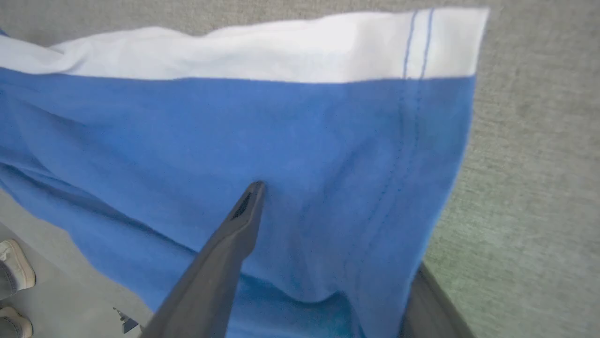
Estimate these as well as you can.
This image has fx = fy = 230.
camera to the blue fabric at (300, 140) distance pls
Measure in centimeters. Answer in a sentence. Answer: Judging by eye, the blue fabric at (300, 140) is 10.1cm from the camera.
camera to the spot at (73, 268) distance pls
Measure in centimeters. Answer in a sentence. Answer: Judging by eye, the spot at (73, 268) is 18.8cm from the camera.
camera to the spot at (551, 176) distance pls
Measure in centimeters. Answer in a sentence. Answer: Judging by eye, the spot at (551, 176) is 7.3cm from the camera.
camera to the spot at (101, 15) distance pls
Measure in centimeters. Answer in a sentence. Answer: Judging by eye, the spot at (101, 15) is 12.7cm from the camera.
